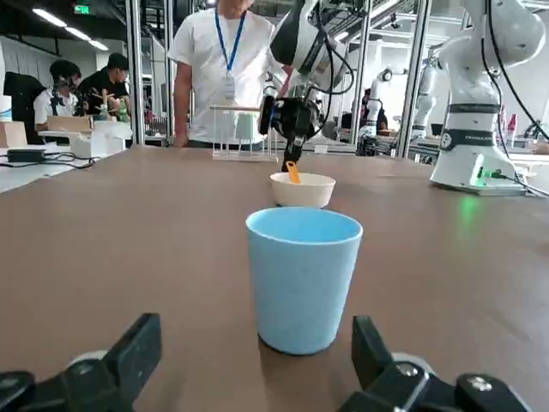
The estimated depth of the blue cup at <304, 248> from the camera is 0.18 m.
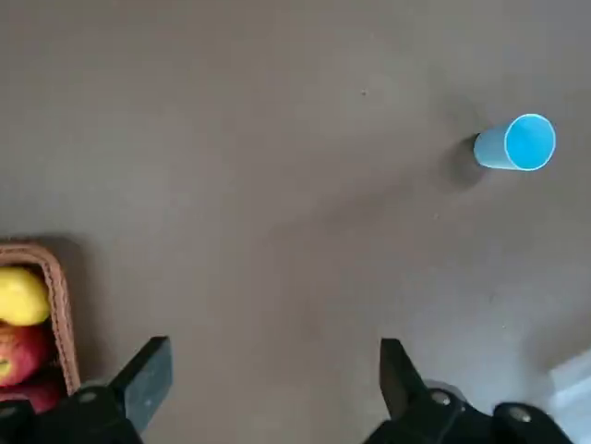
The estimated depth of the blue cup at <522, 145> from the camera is 0.51 m.
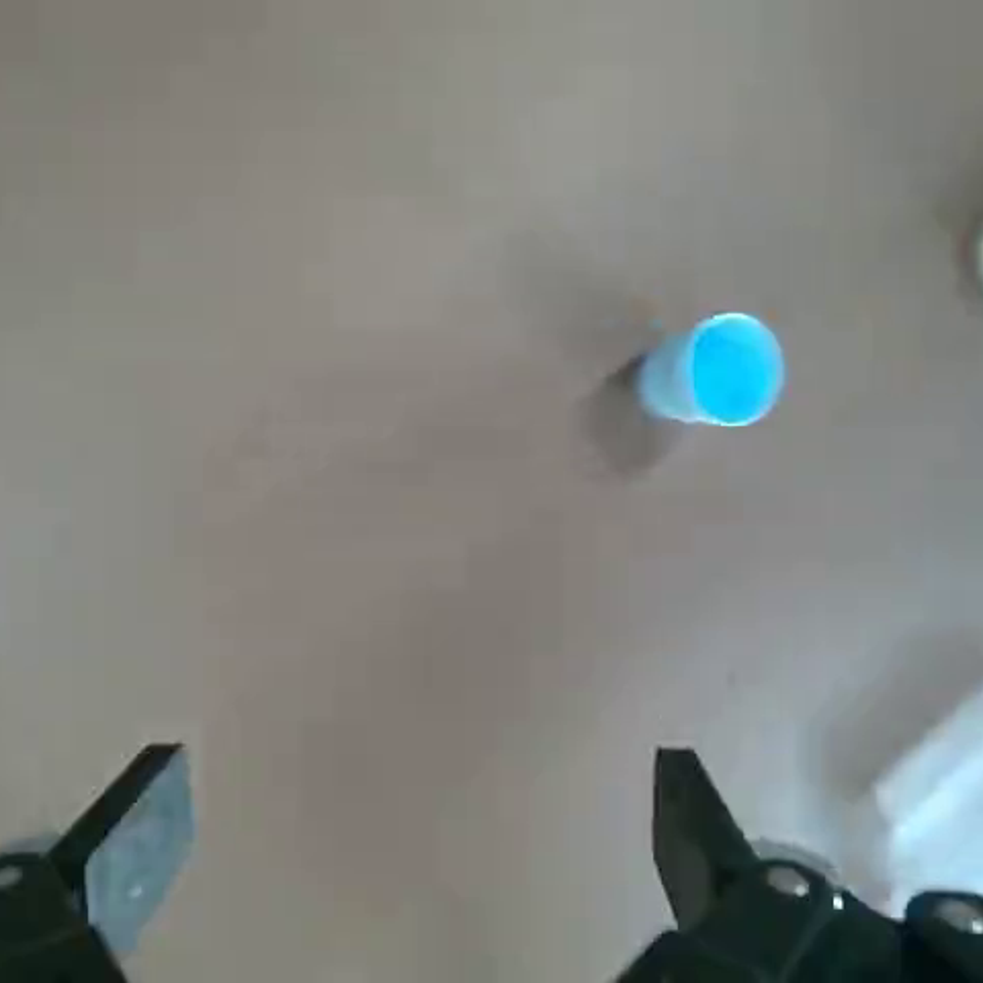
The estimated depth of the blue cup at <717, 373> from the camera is 0.55 m.
